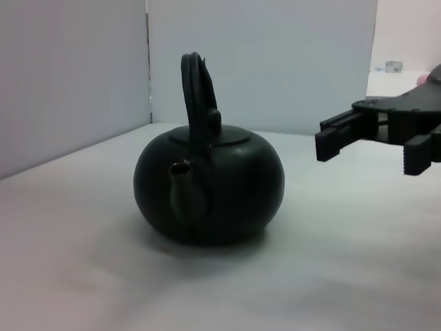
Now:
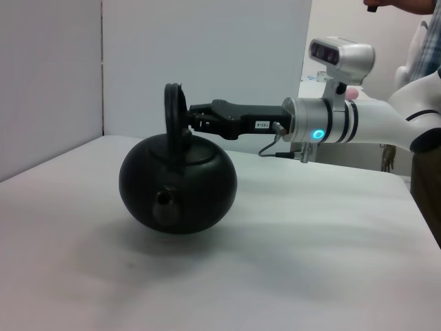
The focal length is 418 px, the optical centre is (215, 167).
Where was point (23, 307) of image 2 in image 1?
[27, 300]
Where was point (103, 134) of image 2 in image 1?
[151, 122]
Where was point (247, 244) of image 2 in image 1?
[311, 231]
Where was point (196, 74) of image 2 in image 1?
[248, 49]
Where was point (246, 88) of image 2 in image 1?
[306, 61]
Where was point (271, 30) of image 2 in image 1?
out of view
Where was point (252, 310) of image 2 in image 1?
[319, 313]
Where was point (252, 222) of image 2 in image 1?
[317, 207]
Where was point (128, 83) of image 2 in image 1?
[175, 66]
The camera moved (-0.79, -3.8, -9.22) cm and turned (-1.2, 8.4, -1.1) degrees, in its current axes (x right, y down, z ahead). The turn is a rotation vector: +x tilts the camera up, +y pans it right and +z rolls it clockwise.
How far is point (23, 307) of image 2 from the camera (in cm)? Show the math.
Match in image 1: (27, 300)
Lens distortion: small
Corrected for the turn = (27, 300) rotated by (1.2, -8.4, 1.1) degrees = (-54, 296)
Shift in x = -54 − 23 = -77 px
Pixels from centre = -54 − 215 = -269 px
Depth = (focal length × move right − pixels from centre × move ahead) / shift = (418 × (-0.79) − (-269) × (-9.22)) / (-77) = (-330.22 − 2480.18) / (-77) = -2810.4 / (-77) = 36.5 cm
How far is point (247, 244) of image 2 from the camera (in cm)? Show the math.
Match in image 1: (311, 231)
Lens distortion: small
Corrected for the turn = (311, 231) rotated by (1.2, -8.4, 1.1) degrees = (247, 222)
Shift in y = 222 − 244 = -22 px
Pixels from centre = 222 − 167 = 55 px
Depth = (focal length × move down − pixels from centre × move ahead) / shift = (418 × (-3.8) − 55 × (-9.22)) / (-22) = (-1588.4 − (-507.1)) / (-22) = -1081.3 / (-22) = 49.1 cm
